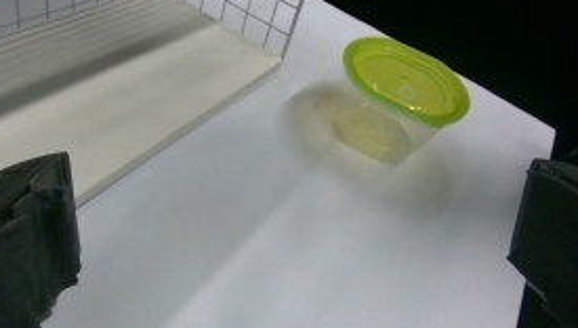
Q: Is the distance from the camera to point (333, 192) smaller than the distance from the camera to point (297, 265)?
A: No.
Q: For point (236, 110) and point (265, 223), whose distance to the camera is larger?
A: point (236, 110)
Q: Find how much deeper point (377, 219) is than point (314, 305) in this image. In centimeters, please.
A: 6.5
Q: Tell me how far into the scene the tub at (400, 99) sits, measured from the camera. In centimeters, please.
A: 33.6
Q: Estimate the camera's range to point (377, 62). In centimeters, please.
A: 36.8
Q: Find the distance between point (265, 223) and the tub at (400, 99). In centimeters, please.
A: 13.3
